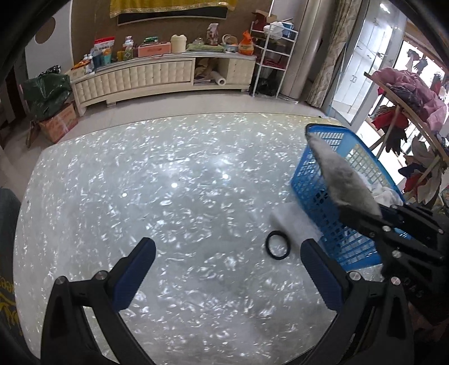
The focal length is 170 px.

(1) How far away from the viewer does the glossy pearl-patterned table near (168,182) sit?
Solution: Approximately 29.0 centimeters
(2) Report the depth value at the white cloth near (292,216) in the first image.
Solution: Approximately 26.6 centimeters
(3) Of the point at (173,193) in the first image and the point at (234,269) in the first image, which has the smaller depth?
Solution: The point at (234,269) in the first image
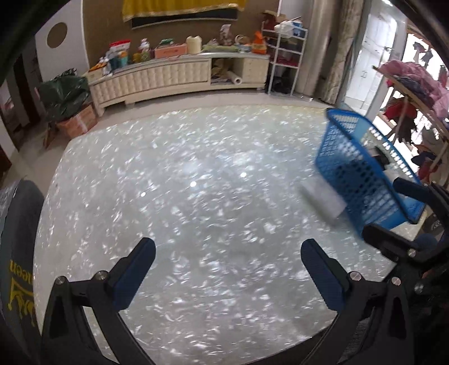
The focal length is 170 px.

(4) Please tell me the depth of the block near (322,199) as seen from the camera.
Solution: Approximately 26.8 centimeters
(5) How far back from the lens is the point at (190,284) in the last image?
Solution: Approximately 19.7 centimeters
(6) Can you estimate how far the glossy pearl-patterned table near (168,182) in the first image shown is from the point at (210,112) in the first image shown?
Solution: Approximately 108.0 centimeters
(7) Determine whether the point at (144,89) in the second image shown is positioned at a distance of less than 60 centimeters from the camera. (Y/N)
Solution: N
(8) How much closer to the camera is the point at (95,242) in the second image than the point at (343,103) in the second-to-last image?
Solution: 160.5 centimeters
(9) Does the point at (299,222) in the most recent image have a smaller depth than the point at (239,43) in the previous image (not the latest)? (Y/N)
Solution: Y
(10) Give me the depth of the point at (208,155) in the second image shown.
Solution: Approximately 33.5 centimeters
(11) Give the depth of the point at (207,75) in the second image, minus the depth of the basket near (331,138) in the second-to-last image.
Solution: 99.4 centimeters
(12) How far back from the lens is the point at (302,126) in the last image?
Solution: Approximately 43.6 centimeters
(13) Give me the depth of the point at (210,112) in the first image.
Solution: Approximately 121.0 centimeters
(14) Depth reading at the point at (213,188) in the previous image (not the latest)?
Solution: Approximately 29.9 centimeters
